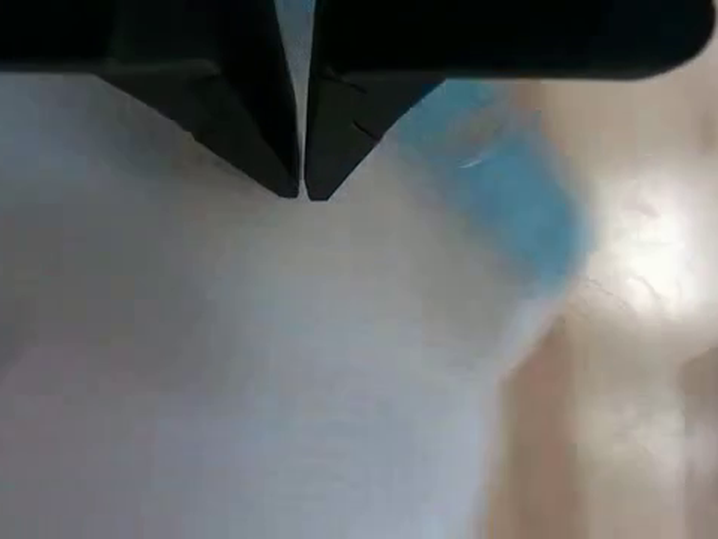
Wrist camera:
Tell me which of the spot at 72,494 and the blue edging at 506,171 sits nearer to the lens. The spot at 72,494
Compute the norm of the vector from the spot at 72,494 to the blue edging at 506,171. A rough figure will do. 13 cm
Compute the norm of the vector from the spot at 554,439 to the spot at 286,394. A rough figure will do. 10 cm
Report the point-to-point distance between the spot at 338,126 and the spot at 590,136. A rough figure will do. 12 cm
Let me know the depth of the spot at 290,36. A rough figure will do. 11 cm
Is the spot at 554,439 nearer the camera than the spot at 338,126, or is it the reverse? The spot at 338,126
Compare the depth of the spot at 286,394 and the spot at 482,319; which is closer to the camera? The spot at 286,394
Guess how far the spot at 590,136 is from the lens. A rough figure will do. 16 cm
